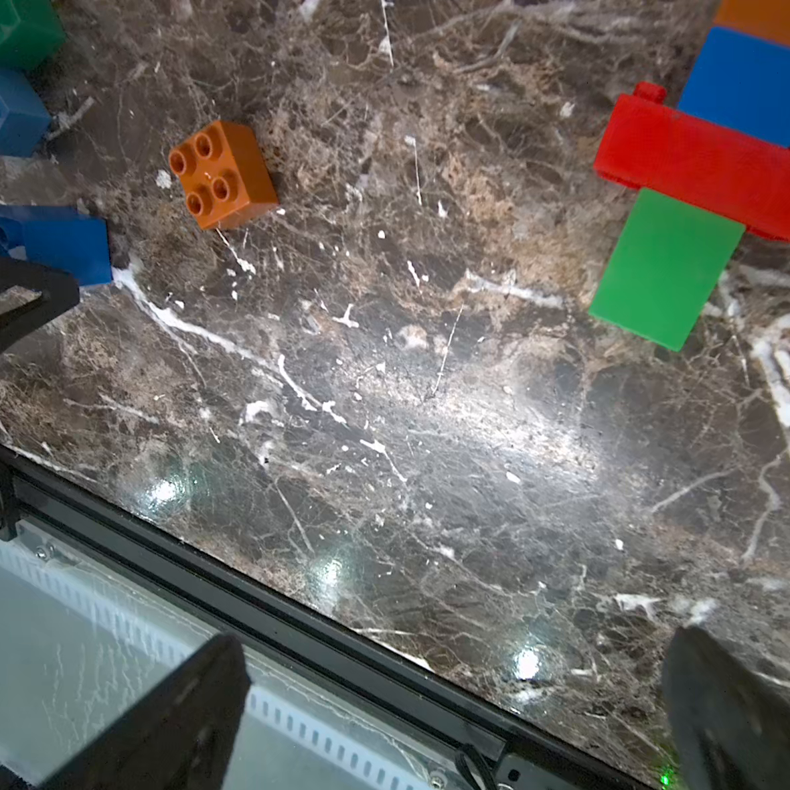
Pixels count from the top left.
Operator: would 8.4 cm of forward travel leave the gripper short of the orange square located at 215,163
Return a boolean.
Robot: true
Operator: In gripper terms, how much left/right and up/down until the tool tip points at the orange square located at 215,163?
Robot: Move the gripper 10.4 cm to the left and 8.7 cm up.
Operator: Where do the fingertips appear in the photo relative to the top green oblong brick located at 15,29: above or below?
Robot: In the photo, the fingertips are below the top green oblong brick located at 15,29.
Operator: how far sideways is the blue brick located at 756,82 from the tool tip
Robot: About 7.8 cm to the right.
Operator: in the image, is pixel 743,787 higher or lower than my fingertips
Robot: Pixel 743,787 is lower in the image.
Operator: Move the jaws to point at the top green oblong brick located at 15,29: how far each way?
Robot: Shift 20.0 cm to the left and 13.6 cm up.
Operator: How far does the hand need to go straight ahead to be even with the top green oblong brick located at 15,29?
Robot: 18.3 cm forward.
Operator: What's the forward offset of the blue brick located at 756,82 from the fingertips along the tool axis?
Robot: Around 8.1 cm to go.
